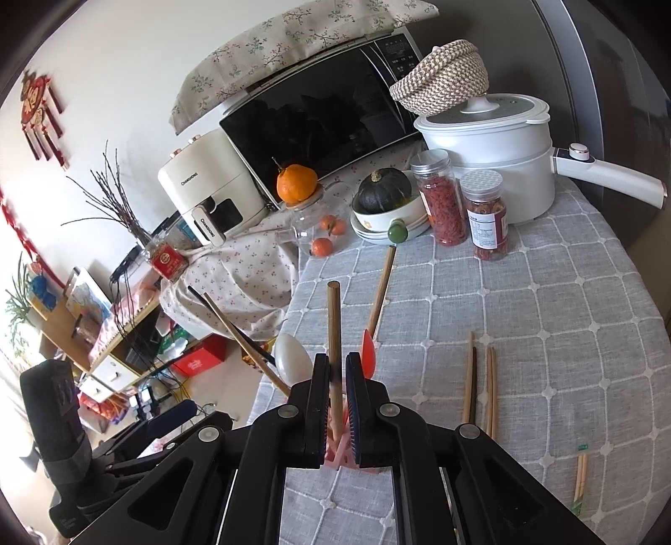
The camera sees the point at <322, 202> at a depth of 48.2 centimetres.
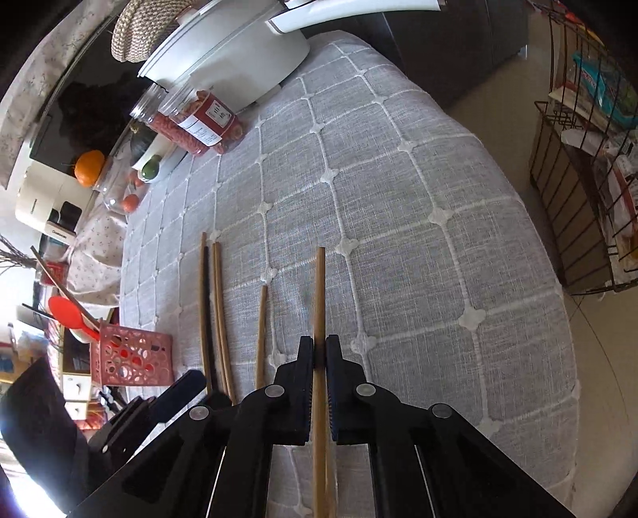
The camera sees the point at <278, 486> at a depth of 15.6 centimetres.
